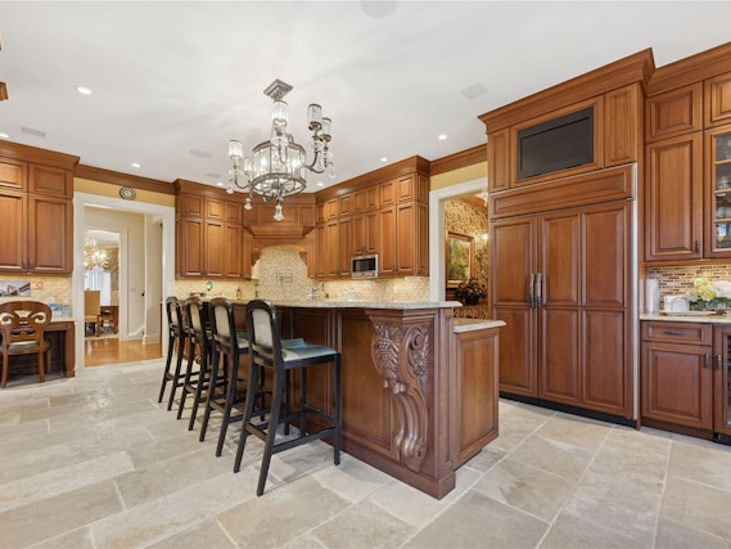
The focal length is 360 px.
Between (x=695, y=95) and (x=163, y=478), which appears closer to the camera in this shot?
(x=163, y=478)

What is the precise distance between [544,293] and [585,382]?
825 millimetres

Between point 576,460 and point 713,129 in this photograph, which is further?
point 713,129

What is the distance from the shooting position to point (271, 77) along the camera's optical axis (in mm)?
3115

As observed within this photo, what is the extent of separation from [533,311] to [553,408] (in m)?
0.89

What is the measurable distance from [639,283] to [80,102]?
211 inches

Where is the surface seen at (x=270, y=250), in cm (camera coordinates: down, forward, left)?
(-49, 719, 188)

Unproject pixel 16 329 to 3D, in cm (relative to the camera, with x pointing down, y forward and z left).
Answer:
(65, 431, 411)

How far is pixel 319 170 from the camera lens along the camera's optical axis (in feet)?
10.7

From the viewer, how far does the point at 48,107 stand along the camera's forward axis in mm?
3681

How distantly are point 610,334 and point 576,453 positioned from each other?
1.08 m

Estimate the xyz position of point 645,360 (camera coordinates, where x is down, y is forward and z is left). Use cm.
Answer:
(69, 286, -225)

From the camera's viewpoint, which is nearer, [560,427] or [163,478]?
[163,478]

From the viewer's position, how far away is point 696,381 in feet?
8.72

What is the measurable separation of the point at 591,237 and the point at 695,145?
3.37 ft

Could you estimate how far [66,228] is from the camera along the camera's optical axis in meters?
5.00

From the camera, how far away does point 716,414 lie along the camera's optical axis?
257 cm

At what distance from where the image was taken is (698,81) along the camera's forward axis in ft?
9.41

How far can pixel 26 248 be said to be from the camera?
472 centimetres

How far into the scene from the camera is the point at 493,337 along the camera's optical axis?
2.47 m

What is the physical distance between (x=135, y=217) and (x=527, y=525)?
30.4 feet
